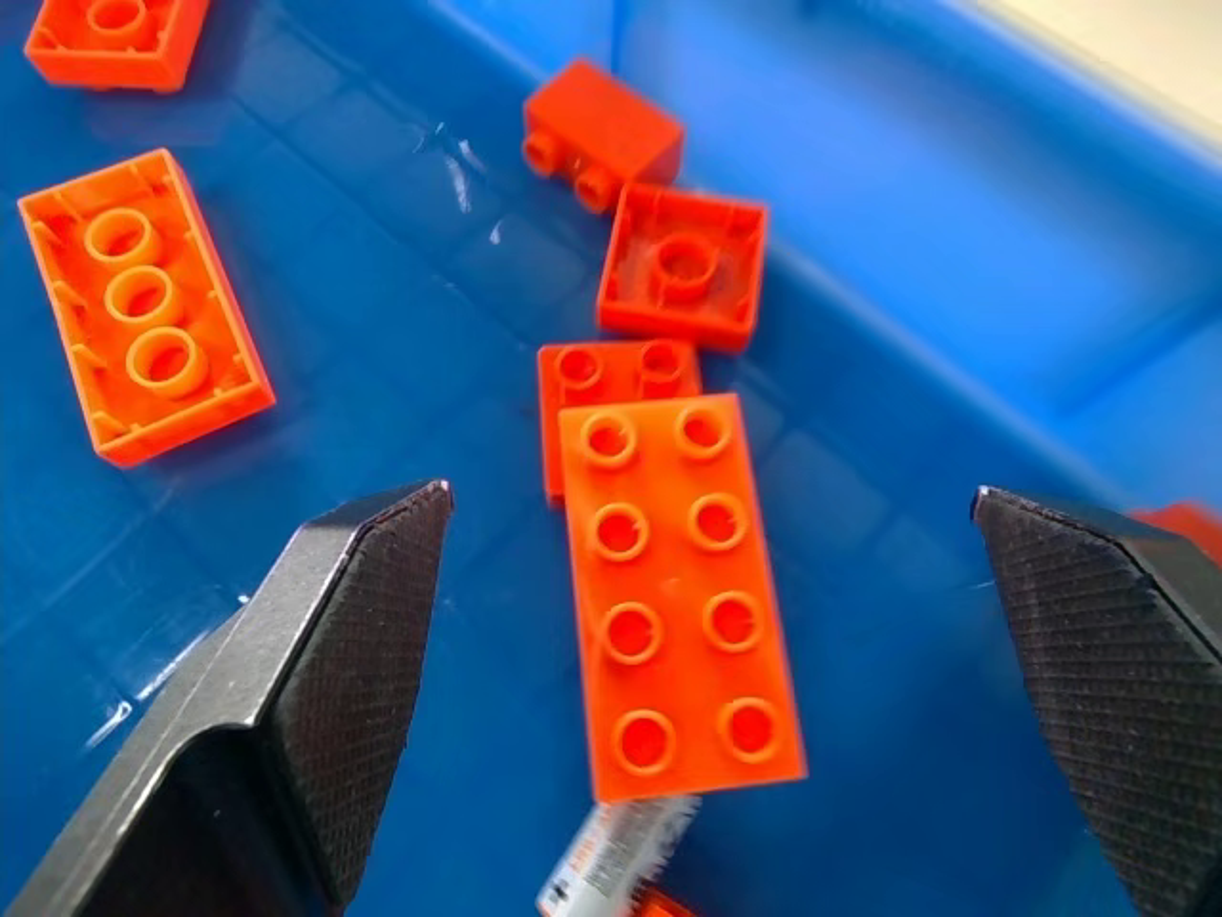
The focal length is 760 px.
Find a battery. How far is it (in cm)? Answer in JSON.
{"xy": [615, 856], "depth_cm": 11.7}
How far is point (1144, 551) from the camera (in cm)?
7.2
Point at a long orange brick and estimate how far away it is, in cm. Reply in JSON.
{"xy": [673, 593], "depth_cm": 11.8}
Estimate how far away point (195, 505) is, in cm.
14.8
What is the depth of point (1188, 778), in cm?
6.5
